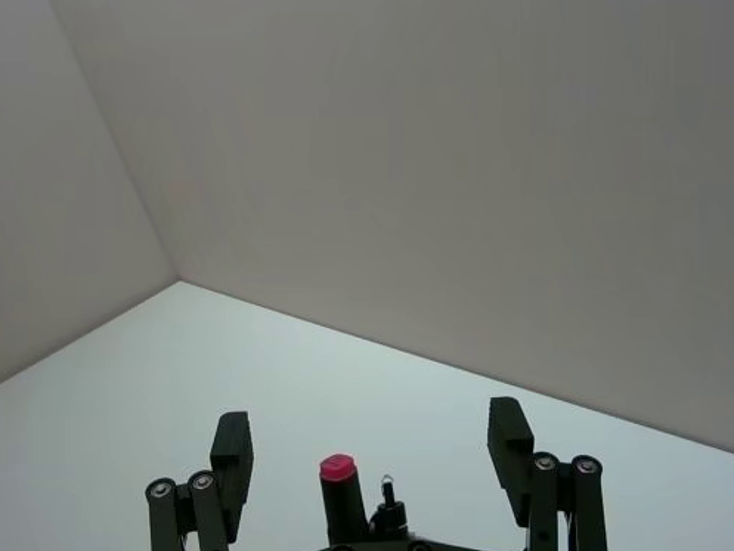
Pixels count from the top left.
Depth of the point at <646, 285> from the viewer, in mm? 356 millimetres
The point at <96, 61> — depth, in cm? 71.1 centimetres
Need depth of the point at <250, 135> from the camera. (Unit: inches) 22.1 inches
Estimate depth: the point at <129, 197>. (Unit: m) 0.815 metres
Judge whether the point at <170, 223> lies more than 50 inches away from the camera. No
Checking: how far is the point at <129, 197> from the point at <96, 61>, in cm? 18.9 centimetres
